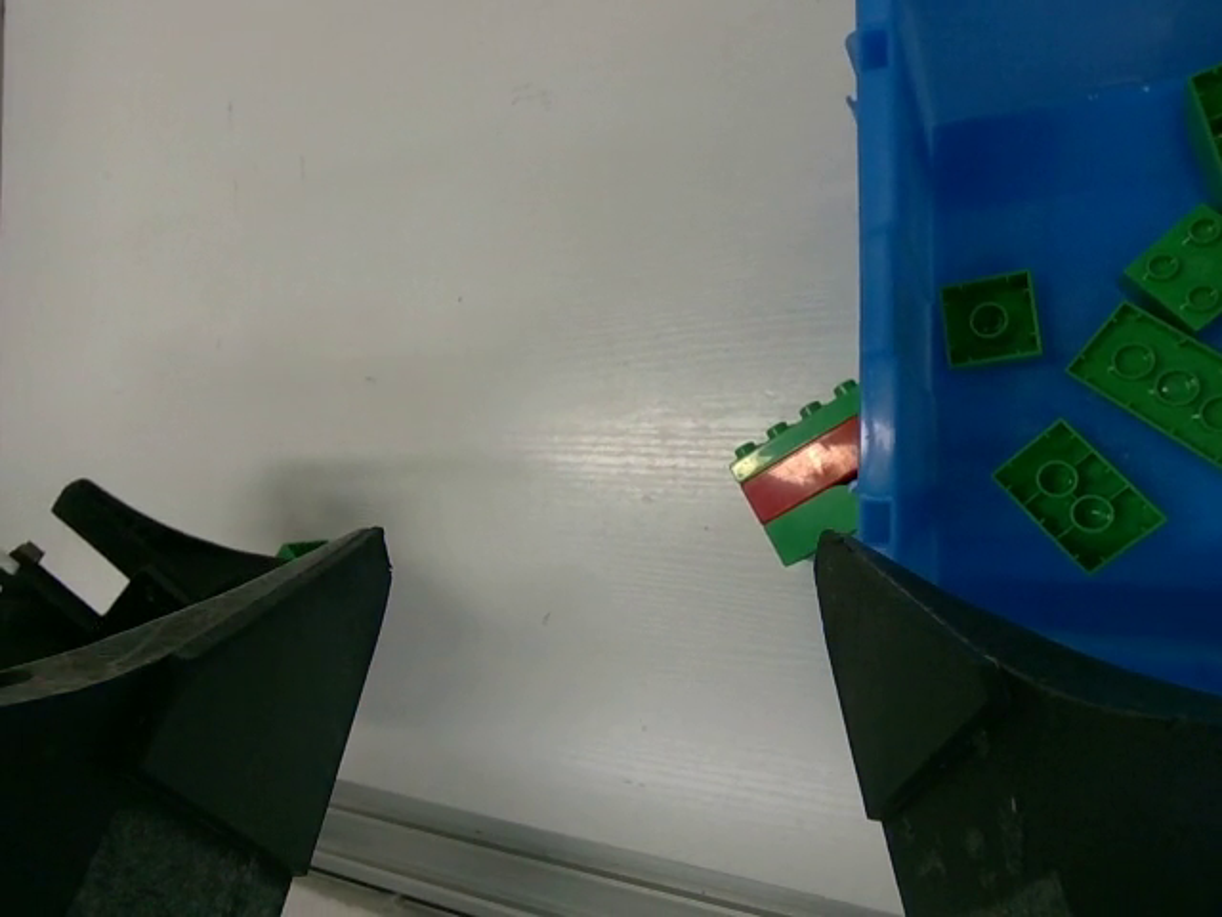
Query: If you slide a sheet of paper up over the printed photo from its bottom edge, which of the chunkier green square brick at (x=1177, y=276) or the tiny green plastic brick at (x=1089, y=507) gets hidden first?
Result: the tiny green plastic brick
Query: Suppose the lens faces south horizontally: is the chunkier green square brick at (x=1177, y=276) more to the west or east of the image centre?
Result: west
